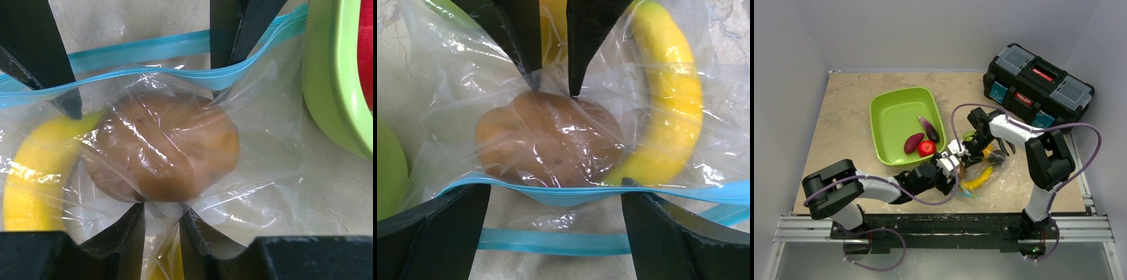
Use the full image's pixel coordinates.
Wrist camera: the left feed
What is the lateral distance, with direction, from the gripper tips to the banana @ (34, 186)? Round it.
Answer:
left: 8 centimetres
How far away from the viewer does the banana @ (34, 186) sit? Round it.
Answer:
17 centimetres
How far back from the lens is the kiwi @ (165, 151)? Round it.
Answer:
14 centimetres
